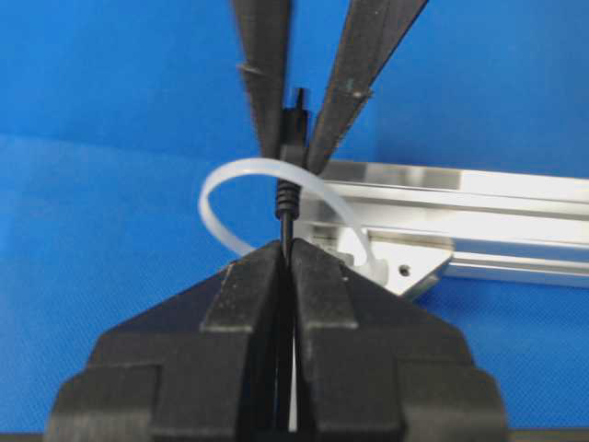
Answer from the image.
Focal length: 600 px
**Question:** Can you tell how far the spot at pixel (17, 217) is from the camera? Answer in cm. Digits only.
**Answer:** 22.7

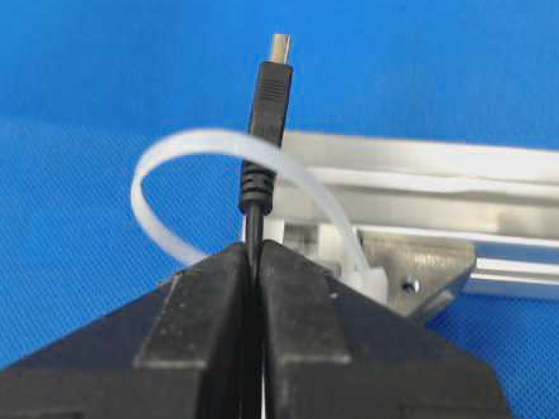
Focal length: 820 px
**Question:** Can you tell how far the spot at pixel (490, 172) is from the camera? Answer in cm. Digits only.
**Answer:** 19.8

